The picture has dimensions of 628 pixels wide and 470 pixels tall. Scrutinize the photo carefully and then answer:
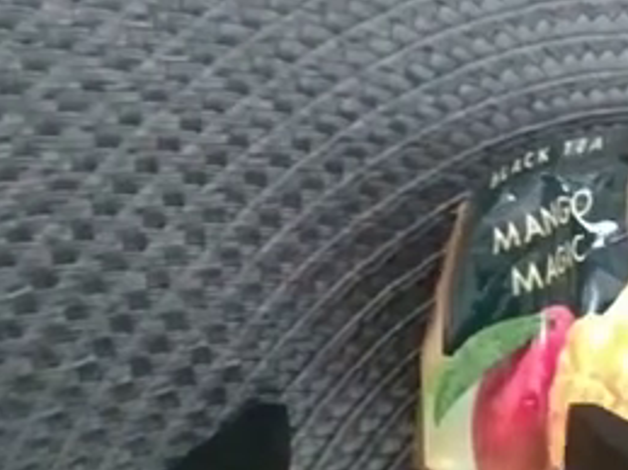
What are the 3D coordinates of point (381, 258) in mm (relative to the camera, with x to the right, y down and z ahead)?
(10, 3, 110)

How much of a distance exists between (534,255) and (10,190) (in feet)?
0.205

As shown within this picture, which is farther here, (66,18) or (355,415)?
(355,415)

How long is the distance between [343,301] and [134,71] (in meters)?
0.040

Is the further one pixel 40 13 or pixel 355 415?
pixel 355 415

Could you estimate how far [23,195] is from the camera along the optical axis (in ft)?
0.301

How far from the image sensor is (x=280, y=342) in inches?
4.18

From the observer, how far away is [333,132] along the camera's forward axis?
0.343ft

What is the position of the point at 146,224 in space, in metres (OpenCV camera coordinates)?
(-0.020, -0.001, 0.098)

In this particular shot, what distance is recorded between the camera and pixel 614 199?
0.100 meters

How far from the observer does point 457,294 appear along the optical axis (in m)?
0.100

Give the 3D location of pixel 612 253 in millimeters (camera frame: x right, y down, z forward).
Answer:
(38, 2, 99)

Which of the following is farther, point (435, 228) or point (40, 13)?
point (435, 228)

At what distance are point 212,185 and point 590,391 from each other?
5.5 centimetres

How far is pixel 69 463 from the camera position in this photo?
98 millimetres

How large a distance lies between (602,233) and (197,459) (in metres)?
0.057

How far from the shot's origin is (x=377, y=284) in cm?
11.0

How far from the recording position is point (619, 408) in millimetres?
102

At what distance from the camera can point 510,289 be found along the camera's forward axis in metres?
0.097

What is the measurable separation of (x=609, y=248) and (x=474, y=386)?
0.082 feet
